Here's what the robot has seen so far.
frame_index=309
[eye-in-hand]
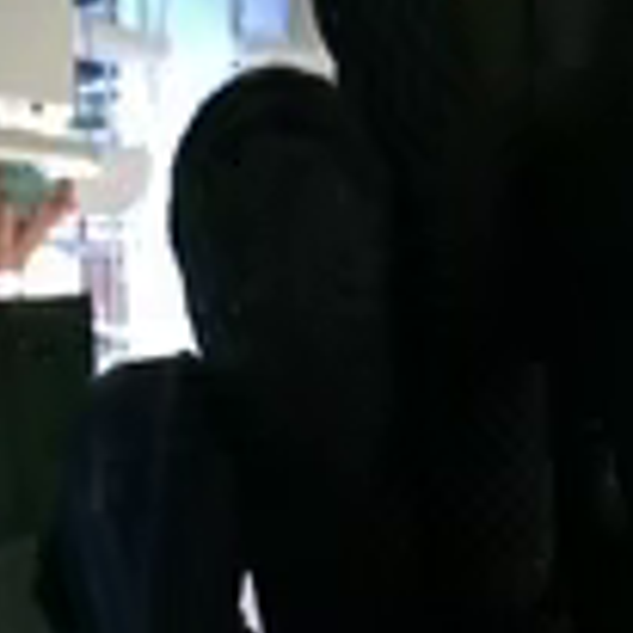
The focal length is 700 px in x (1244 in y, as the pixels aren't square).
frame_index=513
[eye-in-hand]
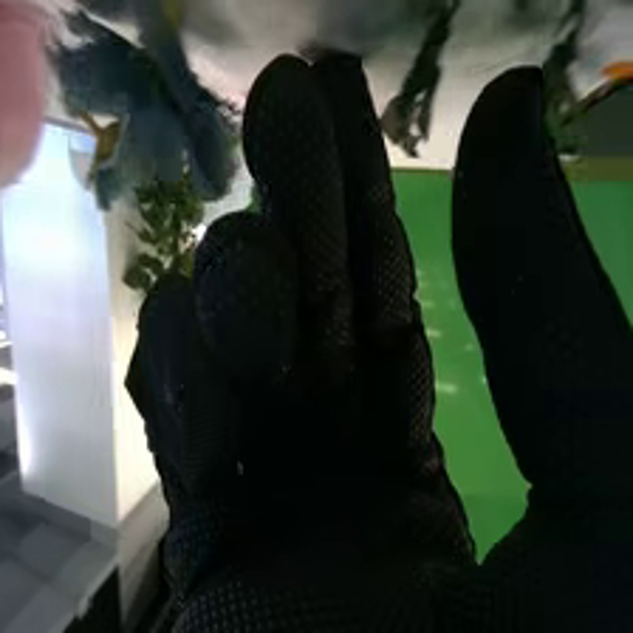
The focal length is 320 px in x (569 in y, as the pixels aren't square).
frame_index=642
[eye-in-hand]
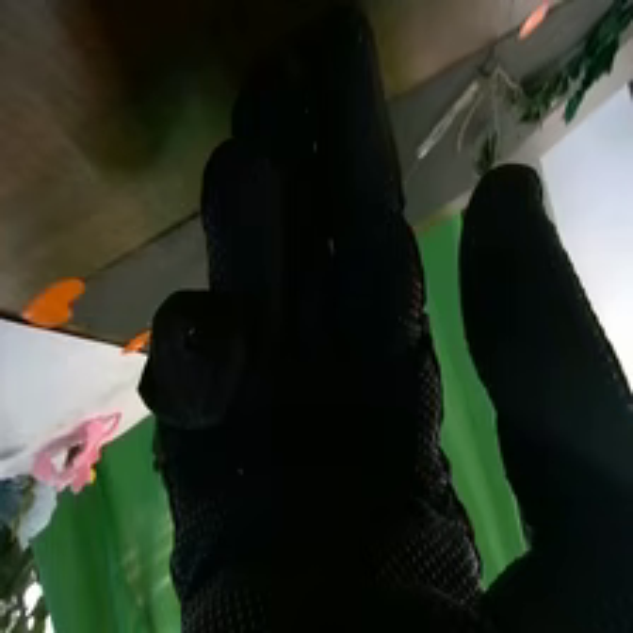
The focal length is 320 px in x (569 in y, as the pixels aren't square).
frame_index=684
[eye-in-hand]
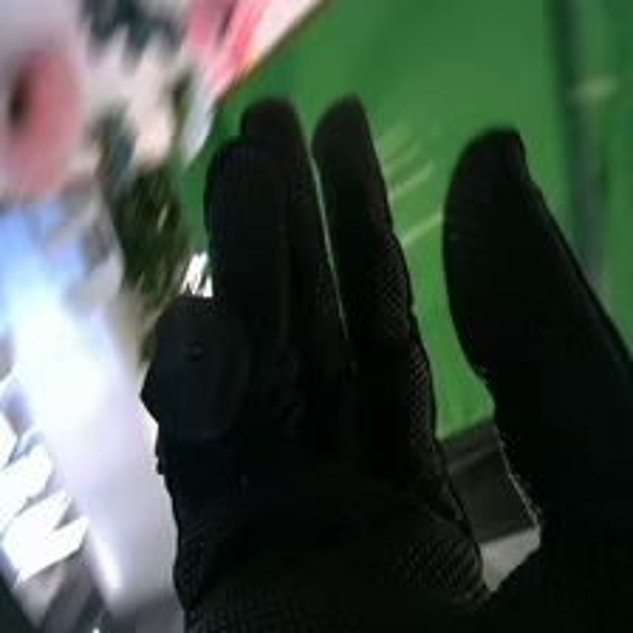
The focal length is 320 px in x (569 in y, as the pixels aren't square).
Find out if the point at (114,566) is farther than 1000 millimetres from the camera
Yes.

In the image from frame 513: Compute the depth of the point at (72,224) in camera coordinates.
2474 millimetres, roughly.

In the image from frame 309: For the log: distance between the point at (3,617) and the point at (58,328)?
approx 200 millimetres

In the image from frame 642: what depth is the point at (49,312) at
I'd say 128 millimetres.

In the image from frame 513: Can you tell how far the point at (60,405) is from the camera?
2646 millimetres, roughly.

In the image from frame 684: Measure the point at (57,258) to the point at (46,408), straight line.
Approximately 790 millimetres.

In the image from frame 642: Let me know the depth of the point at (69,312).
Looks like 136 millimetres.

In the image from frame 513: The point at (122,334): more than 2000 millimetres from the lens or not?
Yes.

